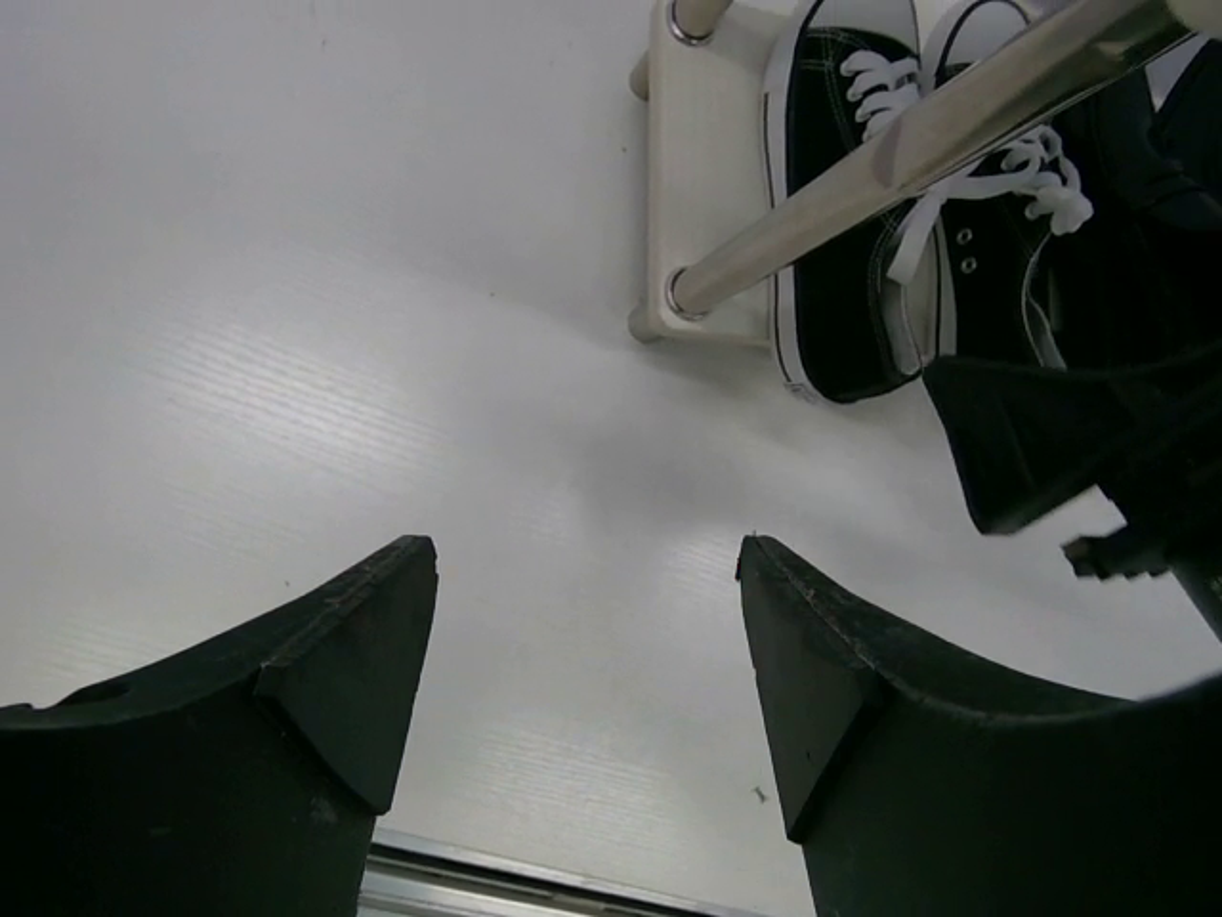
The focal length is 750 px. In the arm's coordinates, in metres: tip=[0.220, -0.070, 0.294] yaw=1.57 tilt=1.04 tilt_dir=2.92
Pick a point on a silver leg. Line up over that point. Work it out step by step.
Silver leg: pixel (1079, 48)
Spot straight below the gripper: (429, 552)
Error right in the picture ≈ 0.114 m
Error up in the picture ≈ 0.117 m
Picture right, in the arm's axes = (cos(yaw), sin(yaw)) = (cos(1.57), sin(1.57)) = (0.001, 1.000)
Picture up, in the arm's axes = (-sin(yaw), cos(yaw)) = (-1.000, 0.001)
Move = error right · picture right + error up · picture up = 0.114 · (0.001, 1.000) + 0.117 · (-1.000, 0.001) = (-0.117, 0.114) m
New position = tip + move = (0.220, -0.070) + (-0.117, 0.114) = (0.103, 0.044) m
Length of the move = √((-0.117)² + 0.114²) = 0.163 m
Lined up before moving (within 0.02 m)? 0.163 ≥ 0.02, so no
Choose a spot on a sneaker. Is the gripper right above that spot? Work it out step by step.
Sneaker: pixel (842, 67)
Spot straight below the gripper: (429, 552)
Error right in the picture ≈ 0.199 m
Error up in the picture ≈ 0.258 m
Picture right, in the arm's axes = (cos(yaw), sin(yaw)) = (cos(1.57), sin(1.57)) = (0.001, 1.000)
Picture up, in the arm's axes = (-sin(yaw), cos(yaw)) = (-1.000, 0.001)
Move = error right · picture right + error up · picture up = 0.199 · (0.001, 1.000) + 0.258 · (-1.000, 0.001) = (-0.258, 0.199) m
New position = tip + move = (0.220, -0.070) + (-0.258, 0.199) = (-0.038, 0.129) m
Length of the move = √((-0.258)² + 0.199²) = 0.326 m
Lined up (within 0.02 m)? 0.326 ≥ 0.02, so no
